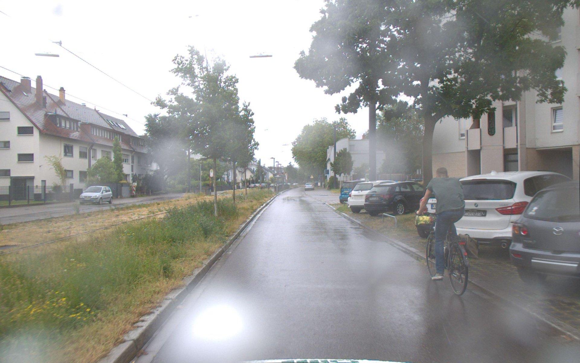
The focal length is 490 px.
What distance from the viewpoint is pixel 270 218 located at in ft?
68.7

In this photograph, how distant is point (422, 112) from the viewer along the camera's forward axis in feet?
50.6

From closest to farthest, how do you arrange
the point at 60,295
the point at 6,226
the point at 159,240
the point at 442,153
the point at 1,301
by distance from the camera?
the point at 1,301
the point at 60,295
the point at 159,240
the point at 6,226
the point at 442,153

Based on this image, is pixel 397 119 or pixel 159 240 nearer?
pixel 159 240

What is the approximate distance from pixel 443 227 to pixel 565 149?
29994 mm

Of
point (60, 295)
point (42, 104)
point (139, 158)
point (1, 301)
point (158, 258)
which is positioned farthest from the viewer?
point (139, 158)

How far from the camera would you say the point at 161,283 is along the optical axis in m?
6.37

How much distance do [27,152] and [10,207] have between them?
15940 mm

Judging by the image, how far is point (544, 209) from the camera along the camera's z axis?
6.36 metres

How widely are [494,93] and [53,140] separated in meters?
46.8

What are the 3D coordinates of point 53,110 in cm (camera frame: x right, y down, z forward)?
(-2794, -746, 5644)

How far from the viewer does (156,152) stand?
76160 mm

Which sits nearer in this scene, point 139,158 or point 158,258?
point 158,258

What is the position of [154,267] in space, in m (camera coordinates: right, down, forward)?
(-2.10, 1.28, 7.33)

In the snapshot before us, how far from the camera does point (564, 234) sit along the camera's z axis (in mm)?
6153

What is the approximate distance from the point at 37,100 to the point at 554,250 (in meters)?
57.7

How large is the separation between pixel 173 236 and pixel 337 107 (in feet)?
40.8

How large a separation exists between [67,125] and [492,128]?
4524 cm

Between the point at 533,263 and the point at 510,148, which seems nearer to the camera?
the point at 533,263

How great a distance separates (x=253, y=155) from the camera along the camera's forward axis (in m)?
30.7

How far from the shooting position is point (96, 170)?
52875mm

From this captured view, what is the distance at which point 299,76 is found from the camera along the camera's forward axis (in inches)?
687

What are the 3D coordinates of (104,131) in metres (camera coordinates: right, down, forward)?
(-25.76, -6.03, 65.95)
